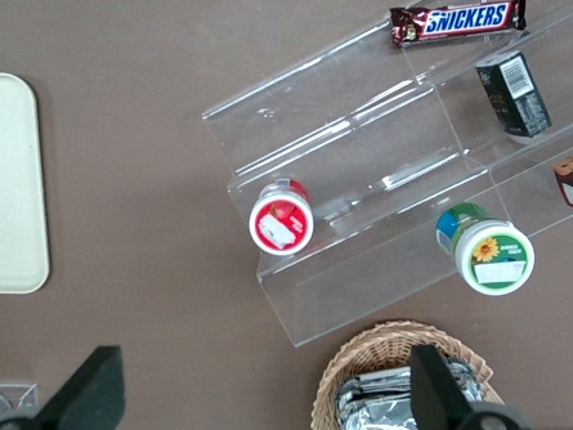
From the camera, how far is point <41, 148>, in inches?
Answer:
About 23.0 in.
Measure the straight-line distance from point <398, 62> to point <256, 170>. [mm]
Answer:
About 196 mm.
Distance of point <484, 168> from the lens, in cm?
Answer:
About 50.7 cm.
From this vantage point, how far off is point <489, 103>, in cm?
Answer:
About 50.3 cm.
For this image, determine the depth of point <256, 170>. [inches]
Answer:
About 22.5 in.
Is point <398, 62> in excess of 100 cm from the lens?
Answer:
No.
